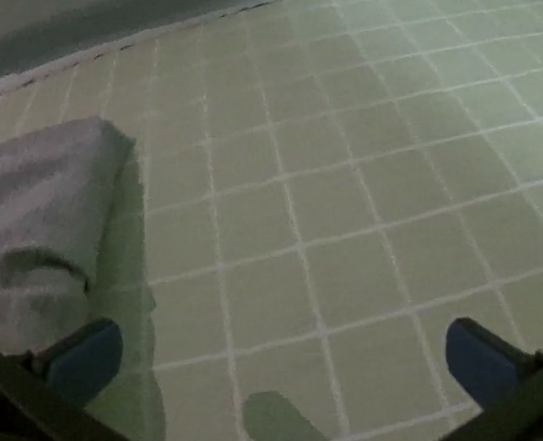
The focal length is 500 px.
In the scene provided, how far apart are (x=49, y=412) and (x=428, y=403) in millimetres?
141

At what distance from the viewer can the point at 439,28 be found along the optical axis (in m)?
0.336

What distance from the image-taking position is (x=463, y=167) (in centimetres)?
24.3

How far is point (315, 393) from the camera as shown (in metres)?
0.179

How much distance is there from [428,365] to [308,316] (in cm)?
5.2

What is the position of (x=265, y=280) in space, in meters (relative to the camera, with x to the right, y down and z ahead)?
(-0.003, 0.026, 0.218)

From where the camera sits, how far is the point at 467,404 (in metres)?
0.165

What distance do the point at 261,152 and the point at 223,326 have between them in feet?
0.356

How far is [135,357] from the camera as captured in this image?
7.91 inches

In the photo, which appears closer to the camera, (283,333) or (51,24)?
(283,333)

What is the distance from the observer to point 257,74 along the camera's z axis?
33.1 cm

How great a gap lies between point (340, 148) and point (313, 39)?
12.6cm

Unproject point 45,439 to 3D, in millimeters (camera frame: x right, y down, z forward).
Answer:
(-33, 32, 63)

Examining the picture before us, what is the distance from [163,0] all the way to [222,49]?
8.9cm

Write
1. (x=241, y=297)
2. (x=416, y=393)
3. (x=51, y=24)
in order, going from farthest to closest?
(x=51, y=24) > (x=241, y=297) > (x=416, y=393)

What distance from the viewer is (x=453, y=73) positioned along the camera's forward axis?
0.297 m

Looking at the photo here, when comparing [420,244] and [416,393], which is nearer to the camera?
[416,393]

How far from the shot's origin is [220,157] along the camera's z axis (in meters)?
0.280

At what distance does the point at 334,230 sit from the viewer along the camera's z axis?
231 mm

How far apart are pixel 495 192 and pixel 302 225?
9.6 cm

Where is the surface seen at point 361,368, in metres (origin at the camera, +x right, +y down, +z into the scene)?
(0.034, 0.056, 0.183)

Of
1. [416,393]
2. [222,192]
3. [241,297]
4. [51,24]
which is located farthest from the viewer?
[51,24]

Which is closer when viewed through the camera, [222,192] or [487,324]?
[487,324]
